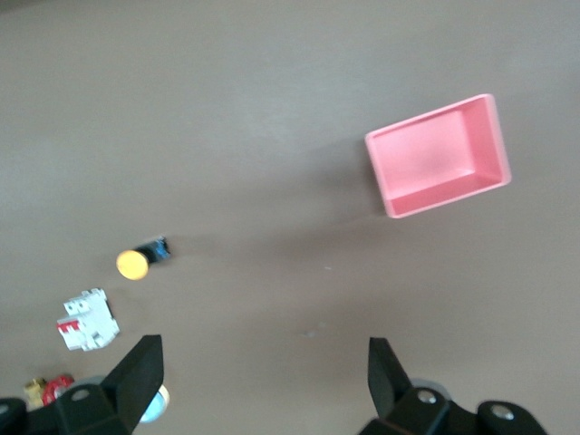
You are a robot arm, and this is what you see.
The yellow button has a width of 4 cm.
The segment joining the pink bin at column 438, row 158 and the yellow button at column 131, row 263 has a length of 43 cm.
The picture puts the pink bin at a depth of 47 cm.
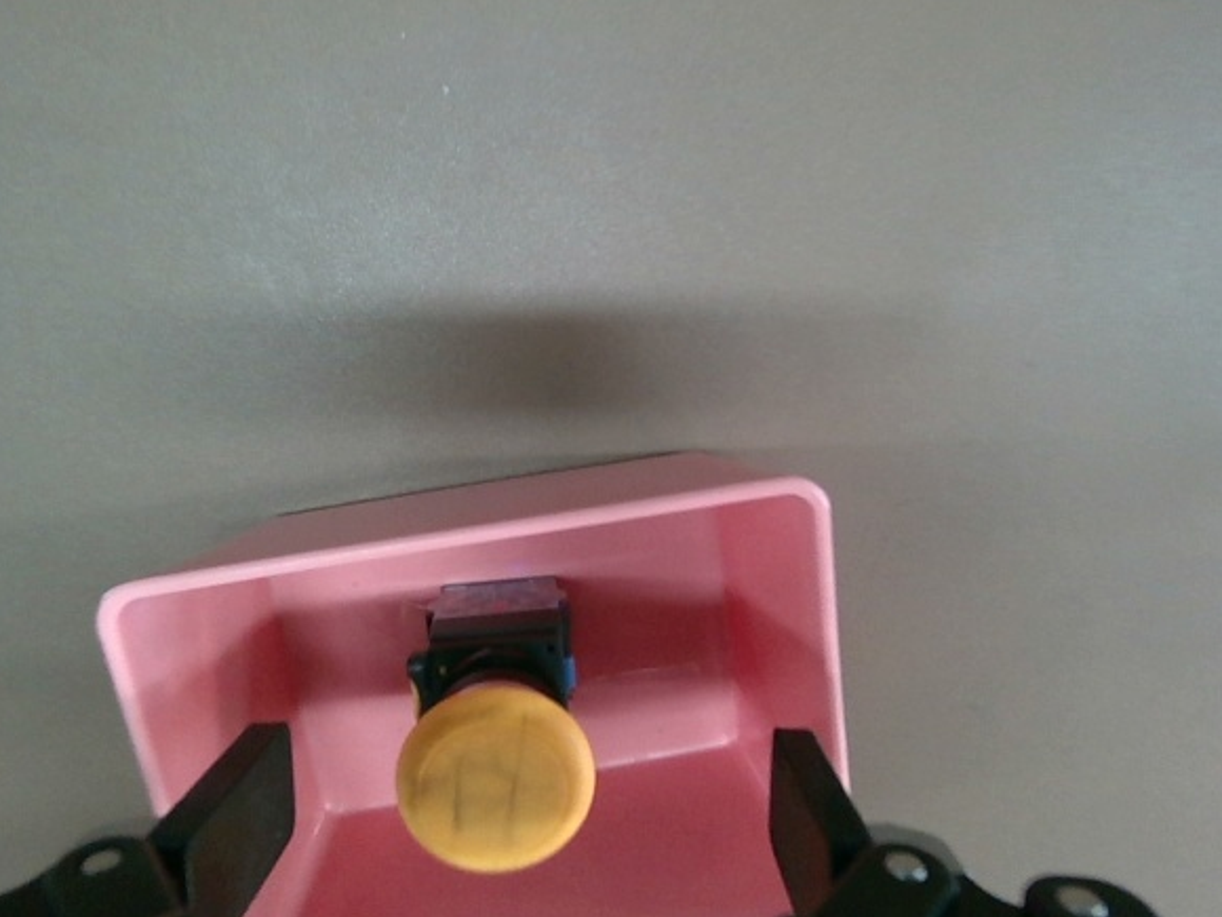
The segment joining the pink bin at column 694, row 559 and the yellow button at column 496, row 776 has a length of 10 cm.
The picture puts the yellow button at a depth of 15 cm.
